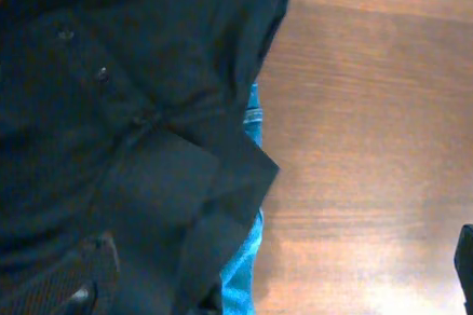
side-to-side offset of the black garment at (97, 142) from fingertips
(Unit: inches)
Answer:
left by 4.8 in
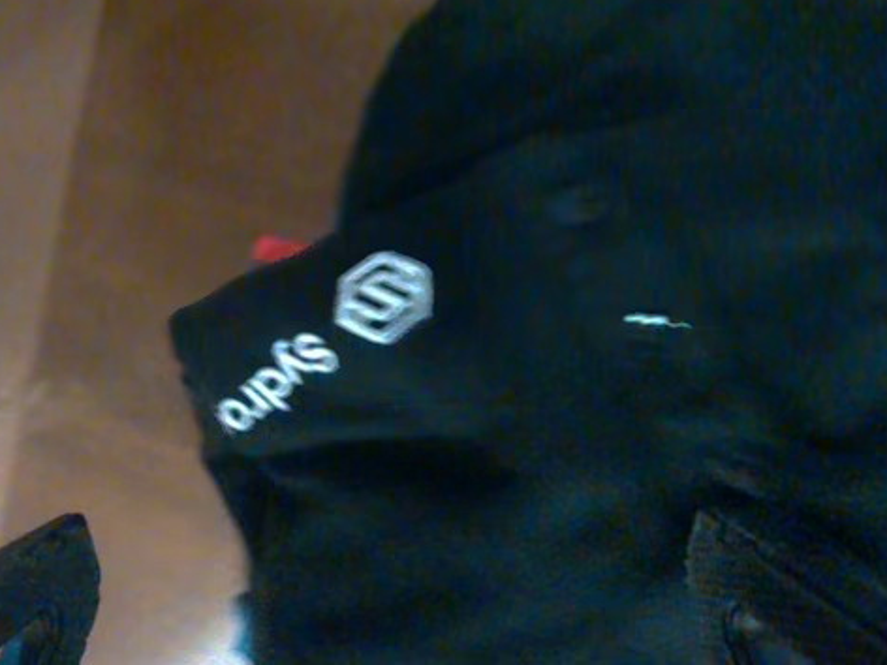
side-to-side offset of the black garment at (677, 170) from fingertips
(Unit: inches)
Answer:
right by 4.0 in
